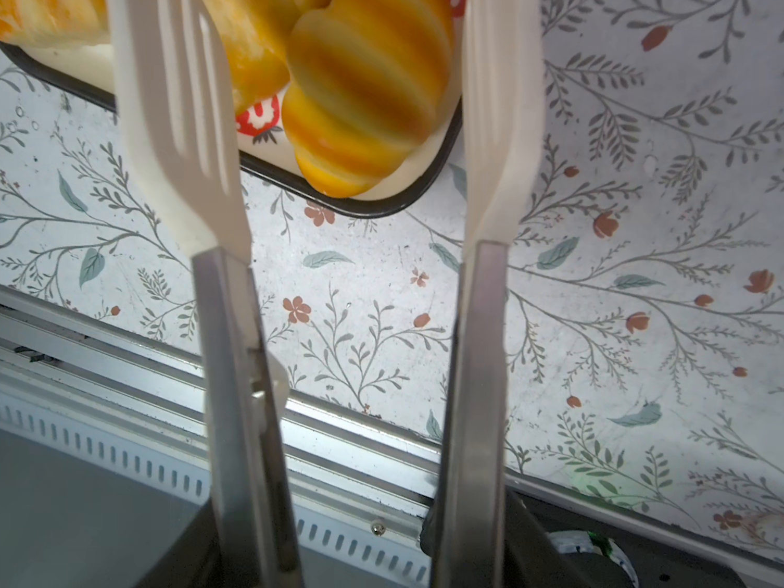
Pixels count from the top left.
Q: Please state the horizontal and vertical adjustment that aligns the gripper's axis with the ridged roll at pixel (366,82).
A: right: 3 mm and up: 86 mm
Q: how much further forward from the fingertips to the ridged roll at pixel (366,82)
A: 86 mm
